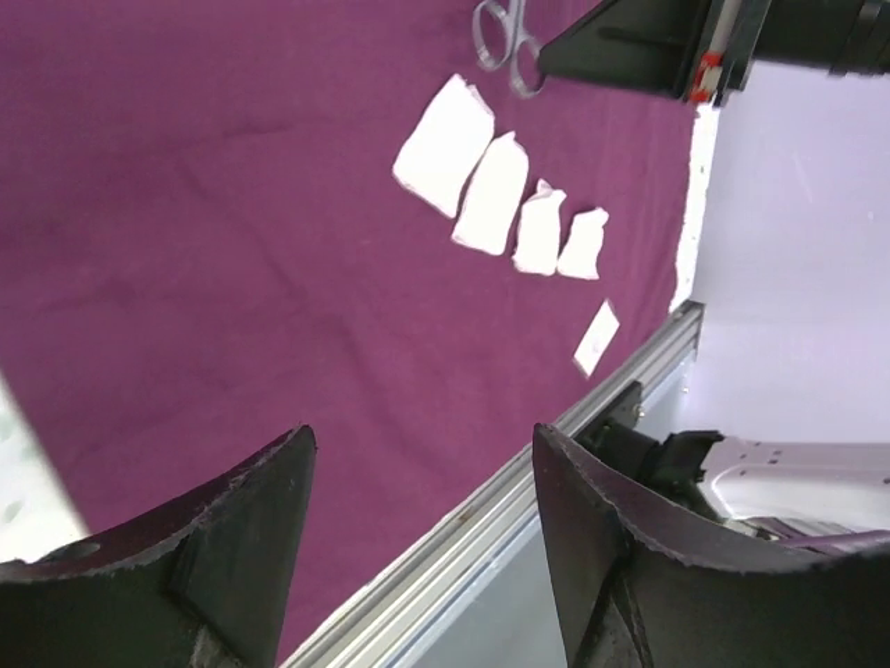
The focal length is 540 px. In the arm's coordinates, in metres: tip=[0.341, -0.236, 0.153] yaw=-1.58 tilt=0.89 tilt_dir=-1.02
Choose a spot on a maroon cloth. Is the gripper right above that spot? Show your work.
Maroon cloth: at (224, 277)
Going straight down, the gripper lands at: (202, 303)
Error right in the image ≈ 0.011 m
Error up in the image ≈ 0.009 m
Image right, in the arm's axes = (cos(yaw), sin(yaw)) = (cos(-1.58), sin(-1.58)) = (-0.009, -1.000)
Image up, in the arm's axes = (-sin(yaw), cos(yaw)) = (1.000, -0.009)
Move = error right · image right + error up · image up = 0.011 · (-0.009, -1.000) + 0.009 · (1.000, -0.009) = (0.009, -0.011) m
Target = tip + move = (0.341, -0.236) + (0.009, -0.011) = (0.350, -0.247) m
Distance to move = √(0.009² + (-0.011)²) = 0.014 m
Lined up (within 0.02 m)? 0.014 < 0.02, so yes
